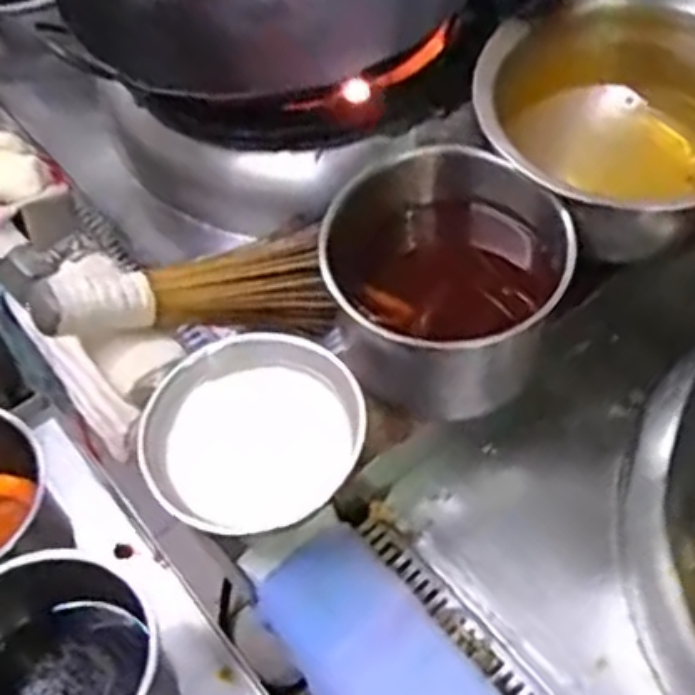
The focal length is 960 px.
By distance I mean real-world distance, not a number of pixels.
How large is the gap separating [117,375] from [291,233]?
208mm

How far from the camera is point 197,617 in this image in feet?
2.706

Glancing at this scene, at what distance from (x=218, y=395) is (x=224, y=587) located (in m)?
0.895

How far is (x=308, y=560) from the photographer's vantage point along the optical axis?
0.723 meters

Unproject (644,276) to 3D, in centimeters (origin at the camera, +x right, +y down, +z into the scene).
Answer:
(26.8, -6.3, 86.4)

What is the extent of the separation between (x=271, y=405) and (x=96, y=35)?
0.629 metres

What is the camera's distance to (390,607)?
70.1 centimetres

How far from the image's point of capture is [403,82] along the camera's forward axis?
3.289ft

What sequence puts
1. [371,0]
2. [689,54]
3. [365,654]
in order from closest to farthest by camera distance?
1. [365,654]
2. [689,54]
3. [371,0]

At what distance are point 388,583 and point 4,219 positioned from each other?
54.0cm

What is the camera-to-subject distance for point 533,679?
74.0 cm

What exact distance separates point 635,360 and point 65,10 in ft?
2.368

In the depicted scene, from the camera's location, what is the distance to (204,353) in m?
0.773

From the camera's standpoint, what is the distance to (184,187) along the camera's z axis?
1168 millimetres

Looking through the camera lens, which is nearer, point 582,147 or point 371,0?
point 582,147

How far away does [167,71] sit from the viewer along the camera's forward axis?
1275mm

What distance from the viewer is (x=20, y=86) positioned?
1.239 meters

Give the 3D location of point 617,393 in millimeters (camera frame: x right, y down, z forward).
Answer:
(252, 44, 886)

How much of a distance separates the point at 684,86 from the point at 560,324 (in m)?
0.236

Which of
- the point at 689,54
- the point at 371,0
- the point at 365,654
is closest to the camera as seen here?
the point at 365,654

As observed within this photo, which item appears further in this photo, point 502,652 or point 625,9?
point 625,9

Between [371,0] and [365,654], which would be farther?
[371,0]

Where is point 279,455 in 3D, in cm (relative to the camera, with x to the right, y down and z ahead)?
(-5.0, 8.2, 71.9)
